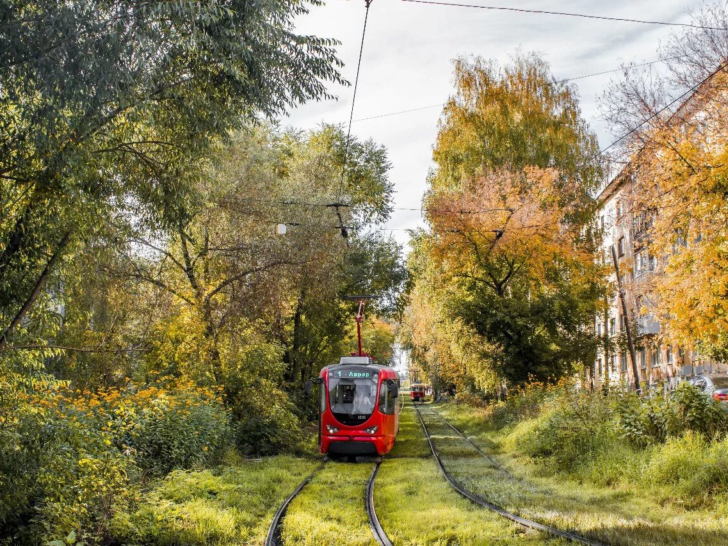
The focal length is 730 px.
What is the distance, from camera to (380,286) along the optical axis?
37.2 m

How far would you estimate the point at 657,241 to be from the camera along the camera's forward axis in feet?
56.9

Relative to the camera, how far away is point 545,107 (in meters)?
34.1

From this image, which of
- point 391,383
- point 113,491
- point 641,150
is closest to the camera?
point 113,491

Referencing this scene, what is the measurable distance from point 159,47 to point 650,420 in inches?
431

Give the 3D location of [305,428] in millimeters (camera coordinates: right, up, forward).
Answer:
(-2270, -5995, 28161)

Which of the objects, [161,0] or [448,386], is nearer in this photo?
[161,0]

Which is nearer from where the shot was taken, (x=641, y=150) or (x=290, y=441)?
(x=641, y=150)

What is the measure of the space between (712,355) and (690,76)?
7192 mm

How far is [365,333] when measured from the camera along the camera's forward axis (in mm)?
56937

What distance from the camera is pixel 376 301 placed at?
38624 millimetres

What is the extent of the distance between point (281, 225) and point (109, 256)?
11432 mm

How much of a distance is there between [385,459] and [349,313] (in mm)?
15577

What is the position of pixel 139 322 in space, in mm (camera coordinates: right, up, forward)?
(-6305, -1401, 20514)

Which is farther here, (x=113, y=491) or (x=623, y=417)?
(x=623, y=417)

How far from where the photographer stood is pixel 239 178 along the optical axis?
22055mm

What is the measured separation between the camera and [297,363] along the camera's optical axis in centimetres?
3248

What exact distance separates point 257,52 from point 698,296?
37.9 feet

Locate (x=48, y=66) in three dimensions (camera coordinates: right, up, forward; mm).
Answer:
(-3118, 2043, 7226)

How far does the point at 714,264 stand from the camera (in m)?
16.0

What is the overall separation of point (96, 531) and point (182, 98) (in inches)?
213

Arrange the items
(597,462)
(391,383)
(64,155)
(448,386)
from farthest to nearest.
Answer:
(448,386), (391,383), (597,462), (64,155)

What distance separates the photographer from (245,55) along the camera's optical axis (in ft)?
29.2
